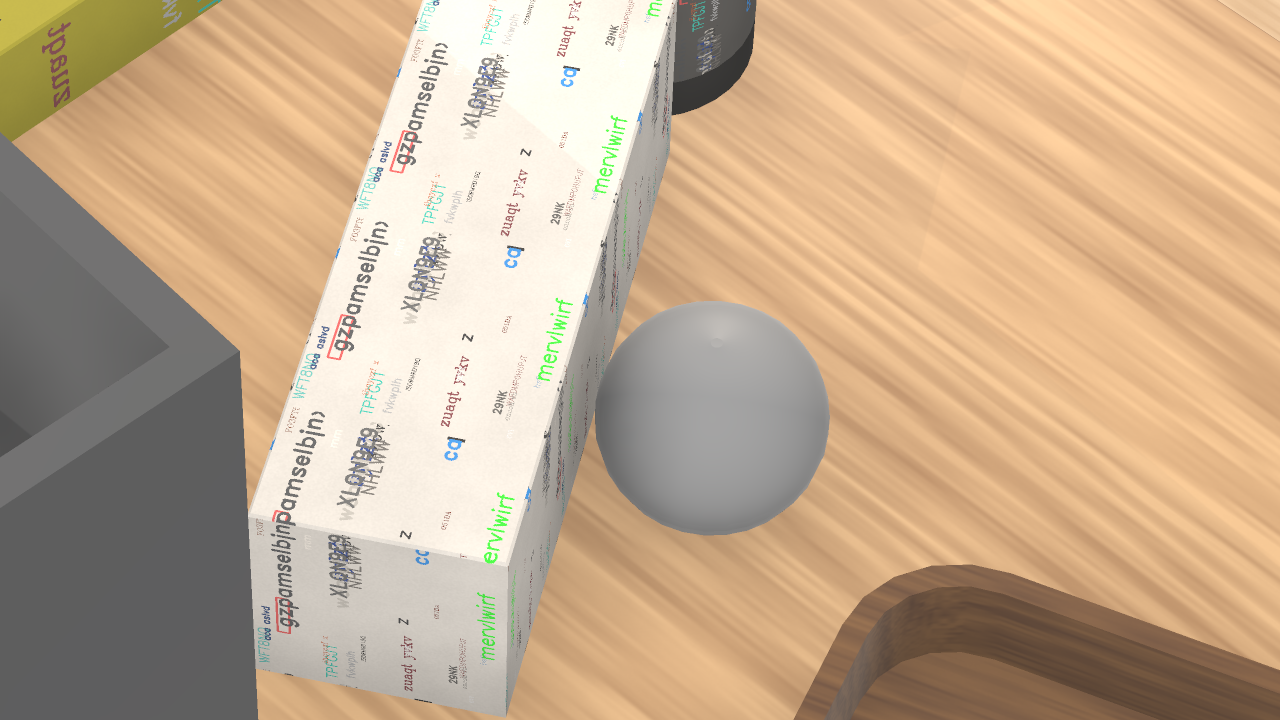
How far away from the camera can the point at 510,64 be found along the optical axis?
4.855 feet

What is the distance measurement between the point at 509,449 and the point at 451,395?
0.081 feet

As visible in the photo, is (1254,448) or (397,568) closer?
(397,568)

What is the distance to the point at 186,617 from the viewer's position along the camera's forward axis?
127.6 centimetres

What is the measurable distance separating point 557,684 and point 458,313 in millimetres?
108

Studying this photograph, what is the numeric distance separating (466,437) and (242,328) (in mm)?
138

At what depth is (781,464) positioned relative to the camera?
4.668 ft

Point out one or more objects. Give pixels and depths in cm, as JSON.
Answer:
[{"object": "ball", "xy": [712, 417], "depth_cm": 141.4}]

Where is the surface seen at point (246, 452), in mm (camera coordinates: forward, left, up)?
(1477, 114, -27)

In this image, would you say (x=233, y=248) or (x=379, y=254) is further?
(x=233, y=248)

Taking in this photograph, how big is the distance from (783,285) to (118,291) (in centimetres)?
34.0

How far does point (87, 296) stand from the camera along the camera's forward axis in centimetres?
124.0

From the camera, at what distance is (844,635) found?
139.9 centimetres

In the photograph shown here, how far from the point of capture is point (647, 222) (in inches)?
60.30

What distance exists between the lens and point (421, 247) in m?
1.435

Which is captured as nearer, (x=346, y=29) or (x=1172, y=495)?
(x=1172, y=495)

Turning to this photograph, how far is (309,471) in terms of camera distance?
1383mm

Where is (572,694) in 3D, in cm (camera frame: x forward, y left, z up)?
(142.6, 1.9, -9.4)
